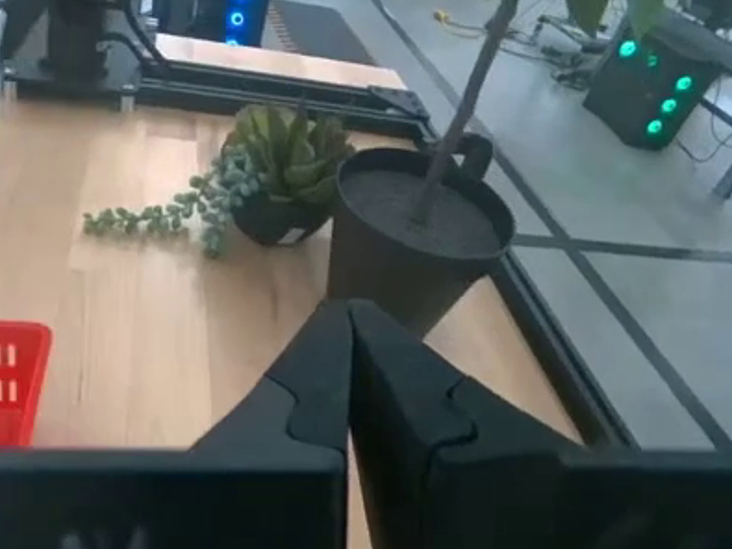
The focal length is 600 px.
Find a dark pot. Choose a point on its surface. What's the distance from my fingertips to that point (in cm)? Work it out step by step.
Where the fingertips would meet: pixel (341, 347), depth ≈ 10.9 cm
Dark pot: pixel (275, 223), depth ≈ 44.7 cm
Forward = object depth − fingertip depth = 44.7 − 10.9 = 33.8 cm
Right of the fingertips ≈ -1.7 cm
Down from the fingertips ≈ -3.4 cm
Total distance = √(forward² + right² + down²) = √(33.8² + (-1.7)² + (-3.4)²) = 34.0 cm
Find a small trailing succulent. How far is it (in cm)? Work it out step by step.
Location: (282, 153)
Edge pixels: (124, 233), (341, 129)
Apparent size = √((341 − 124)² + (233 − 129)²) = 241 px
Real size ≈ 17.9 cm
Distance from the camera = focal length × real size / apparent size = 600 × 17.9 / 241 = 44.6 cm
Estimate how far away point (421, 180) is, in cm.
43.7
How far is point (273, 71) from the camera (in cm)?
73.5
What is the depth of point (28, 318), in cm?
37.2
